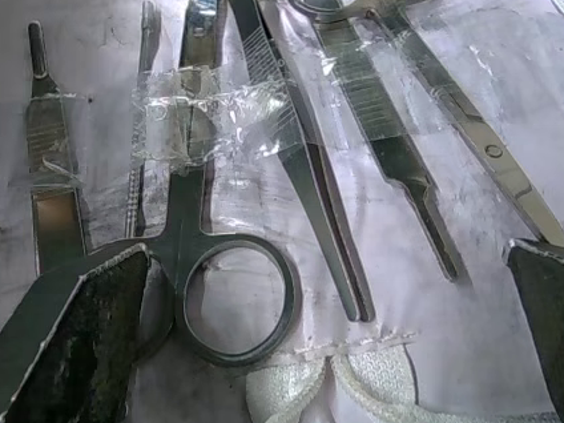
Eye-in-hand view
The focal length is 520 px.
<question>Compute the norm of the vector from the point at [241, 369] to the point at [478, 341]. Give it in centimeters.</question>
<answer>4</answer>
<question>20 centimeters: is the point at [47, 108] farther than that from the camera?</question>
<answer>No.</answer>
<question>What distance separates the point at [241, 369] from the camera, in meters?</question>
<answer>0.09</answer>
